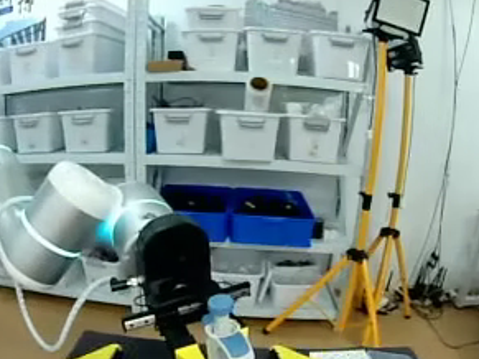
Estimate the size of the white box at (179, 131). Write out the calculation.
True size: about 24.6 cm
Edge pixels: (155, 131), (204, 131)
Size in pixels = 204 - 155 = 49 px
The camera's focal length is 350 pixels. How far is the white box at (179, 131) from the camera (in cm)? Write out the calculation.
Distance = focal length * true size / size in pixels = 350 * 24.6 / 49 = 175.7 cm
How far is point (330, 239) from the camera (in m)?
1.786
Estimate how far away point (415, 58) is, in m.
1.348
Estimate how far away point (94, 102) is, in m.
2.106
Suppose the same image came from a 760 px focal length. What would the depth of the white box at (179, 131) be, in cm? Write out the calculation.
Distance = focal length * true size / size in pixels = 760 * 24.6 / 49 = 381.6 cm
